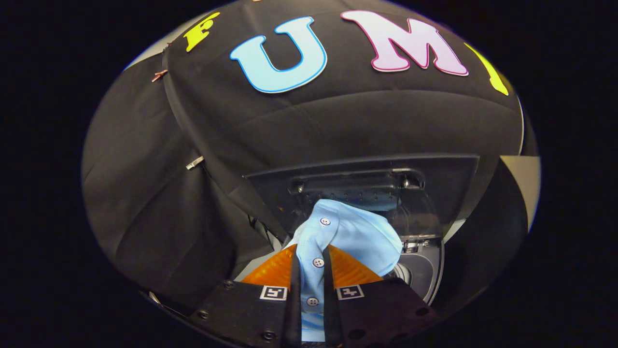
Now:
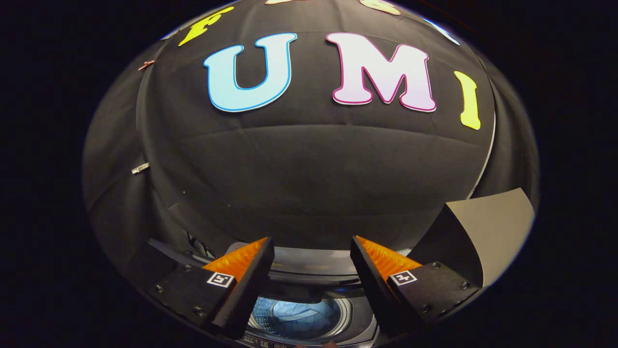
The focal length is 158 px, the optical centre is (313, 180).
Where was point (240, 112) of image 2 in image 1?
[287, 91]
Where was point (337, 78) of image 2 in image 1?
[370, 49]
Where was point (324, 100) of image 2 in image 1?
[365, 69]
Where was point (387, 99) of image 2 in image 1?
[423, 65]
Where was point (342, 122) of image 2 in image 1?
[388, 87]
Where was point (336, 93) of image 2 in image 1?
[374, 62]
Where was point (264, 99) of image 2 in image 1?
[308, 75]
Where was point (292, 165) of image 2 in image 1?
[349, 134]
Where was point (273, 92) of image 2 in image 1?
[315, 68]
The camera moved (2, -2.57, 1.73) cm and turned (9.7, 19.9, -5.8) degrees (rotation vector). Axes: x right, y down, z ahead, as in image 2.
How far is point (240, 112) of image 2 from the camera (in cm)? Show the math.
Match in image 1: (287, 91)
Lens distortion: too large to triangulate
Estimated depth ≈ 38.3 cm
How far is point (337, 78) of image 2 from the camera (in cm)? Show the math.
Match in image 1: (370, 49)
Lens distortion: too large to triangulate
Estimated depth ≈ 33.7 cm
